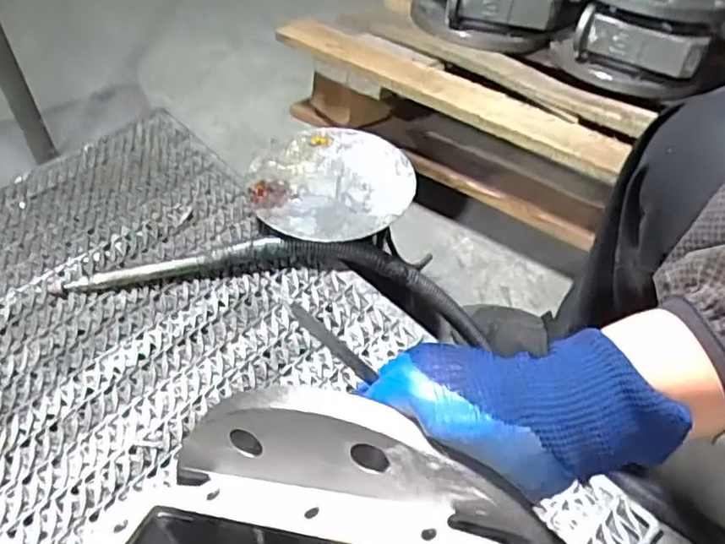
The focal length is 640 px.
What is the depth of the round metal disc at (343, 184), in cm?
64.2
